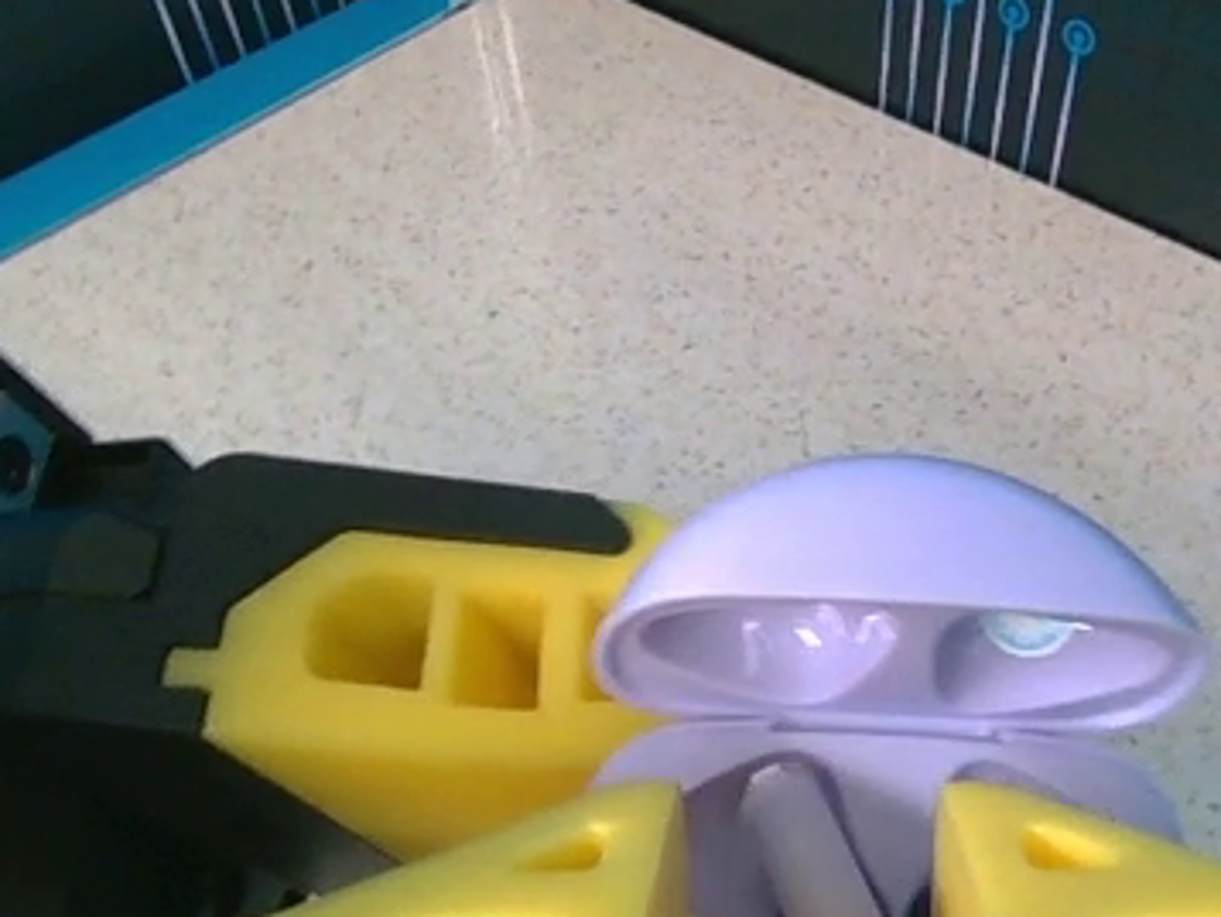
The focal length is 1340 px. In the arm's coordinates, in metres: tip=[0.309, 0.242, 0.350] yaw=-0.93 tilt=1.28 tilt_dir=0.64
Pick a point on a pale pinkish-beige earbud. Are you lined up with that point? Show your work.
Pale pinkish-beige earbud: pixel (805, 901)
Spot straight below the gripper: (810, 887)
Error right in the picture ≈ -0.001 m
Error up in the picture ≈ -0.001 m
Picture right, in the arm's axes = (cos(yaw), sin(yaw)) = (cos(-0.93), sin(-0.93)) = (0.598, -0.802)
Picture up, in the arm's axes = (-sin(yaw), cos(yaw)) = (0.802, 0.598)
Move = error right * picture right + error up * picture up = -0.001 * (0.598, -0.802) + (-0.001) * (0.802, 0.598) = (-0.001, 0.000) m
Goal = tip + move = (0.309, 0.242) + (-0.001, 0.000) = (0.308, 0.242) m
Length of the move = sqrt((-0.001)^2 + 0.000^2) = 0.001 m
Lined up (within 0.02 m)? 0.001 < 0.02, so yes
